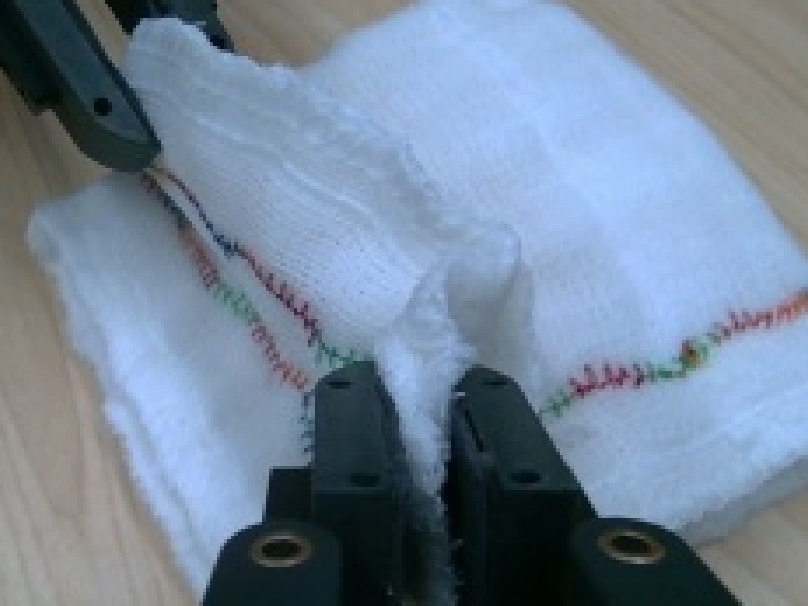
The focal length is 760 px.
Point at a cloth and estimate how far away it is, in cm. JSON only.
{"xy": [585, 215], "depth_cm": 14.2}
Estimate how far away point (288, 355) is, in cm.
11.5
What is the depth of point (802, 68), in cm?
21.7
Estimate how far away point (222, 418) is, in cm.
12.7
